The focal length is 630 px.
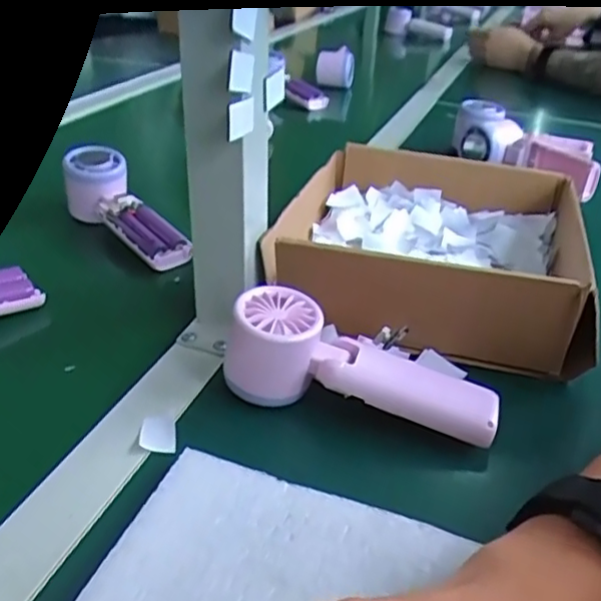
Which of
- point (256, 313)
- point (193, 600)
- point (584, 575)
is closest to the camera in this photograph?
point (584, 575)

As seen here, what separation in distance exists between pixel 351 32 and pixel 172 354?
72.51 inches

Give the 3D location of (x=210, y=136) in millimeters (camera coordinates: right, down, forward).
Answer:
(-53, -97, 378)

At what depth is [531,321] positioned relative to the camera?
409 mm

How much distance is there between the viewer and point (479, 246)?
52.7 centimetres

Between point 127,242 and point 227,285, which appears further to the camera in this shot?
point 127,242

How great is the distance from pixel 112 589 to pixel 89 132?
0.94 m

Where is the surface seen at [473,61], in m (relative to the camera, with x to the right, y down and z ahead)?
(0.309, -0.427, 1.136)

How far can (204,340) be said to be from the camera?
444mm

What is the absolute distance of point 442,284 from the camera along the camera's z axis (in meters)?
0.40

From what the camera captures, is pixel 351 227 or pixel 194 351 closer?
pixel 194 351

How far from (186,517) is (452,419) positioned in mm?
157

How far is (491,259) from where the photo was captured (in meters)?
0.52

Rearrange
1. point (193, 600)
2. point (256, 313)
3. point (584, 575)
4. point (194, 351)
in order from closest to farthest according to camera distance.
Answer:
point (584, 575)
point (193, 600)
point (256, 313)
point (194, 351)

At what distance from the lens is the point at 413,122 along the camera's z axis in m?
0.95

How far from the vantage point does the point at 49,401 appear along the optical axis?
0.56 meters

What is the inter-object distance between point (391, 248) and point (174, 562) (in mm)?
304

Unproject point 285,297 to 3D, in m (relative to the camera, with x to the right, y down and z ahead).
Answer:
(-0.009, -0.002, 0.395)

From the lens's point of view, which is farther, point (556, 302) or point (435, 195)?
point (435, 195)

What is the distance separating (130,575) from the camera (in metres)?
0.28

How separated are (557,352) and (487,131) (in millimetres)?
372

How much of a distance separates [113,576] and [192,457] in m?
0.07

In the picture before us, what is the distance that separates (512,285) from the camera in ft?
1.30
